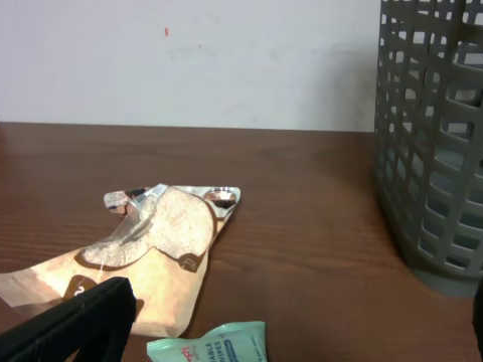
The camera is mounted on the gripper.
- How far in the gripper's pointing direction does the teal wipes packet seen at [210, 347] lie beyond the fingertips, in inches? Round it.
= 3
- Is the teal wipes packet seen at [210, 347] found on the right side of the jaws from the camera's view?
= No.
